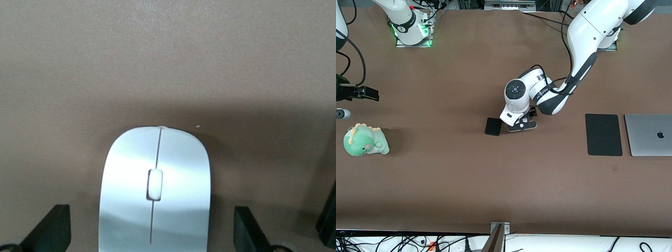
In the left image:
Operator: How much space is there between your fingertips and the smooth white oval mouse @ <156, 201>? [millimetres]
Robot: 24 millimetres, roughly.
